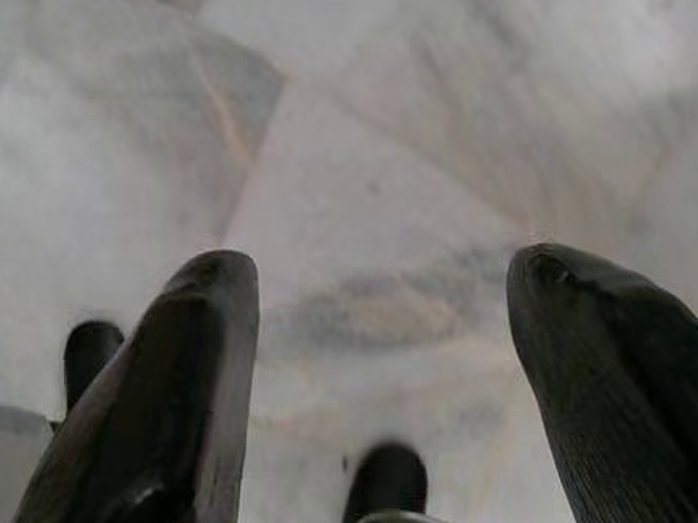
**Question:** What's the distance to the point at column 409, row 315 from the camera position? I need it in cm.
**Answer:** 69 centimetres

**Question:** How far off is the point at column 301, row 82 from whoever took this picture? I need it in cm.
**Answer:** 72 centimetres

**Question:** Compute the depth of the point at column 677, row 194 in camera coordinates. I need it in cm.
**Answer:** 70 centimetres

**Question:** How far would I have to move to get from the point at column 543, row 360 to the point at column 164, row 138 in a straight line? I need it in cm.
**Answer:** 69 centimetres

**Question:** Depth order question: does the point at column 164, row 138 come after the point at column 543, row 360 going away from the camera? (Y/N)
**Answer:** Y

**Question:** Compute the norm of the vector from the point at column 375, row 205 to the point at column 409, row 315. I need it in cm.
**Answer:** 12 centimetres

